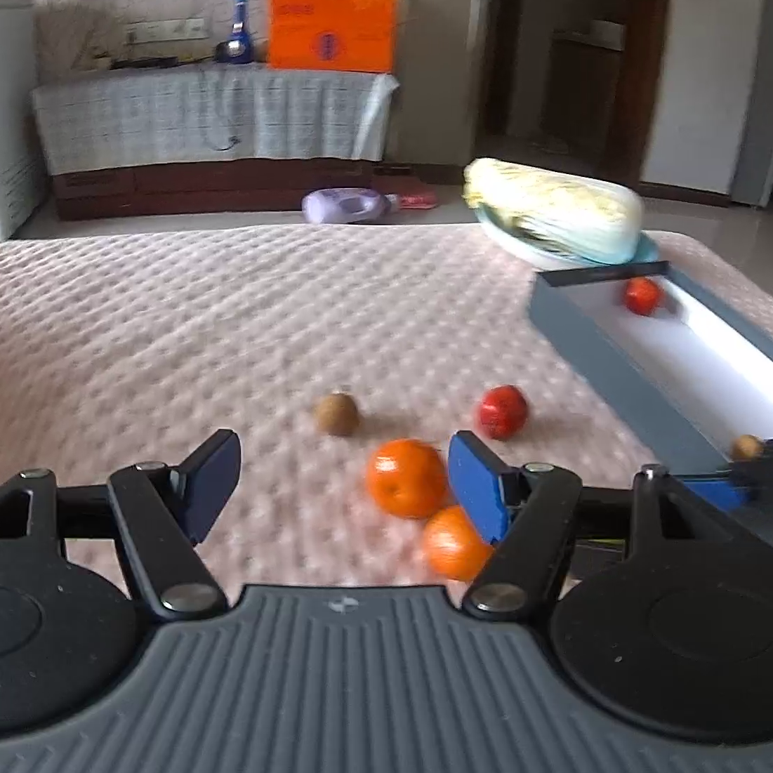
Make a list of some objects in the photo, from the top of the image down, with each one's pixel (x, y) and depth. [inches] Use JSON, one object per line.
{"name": "blue plate", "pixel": [543, 258], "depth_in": 18.3}
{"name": "red tomato", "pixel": [642, 296], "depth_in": 16.3}
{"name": "red tomato", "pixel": [503, 411], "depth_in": 11.3}
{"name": "orange fruit", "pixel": [406, 478], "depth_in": 9.3}
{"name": "orange fruit", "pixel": [453, 548], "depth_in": 8.2}

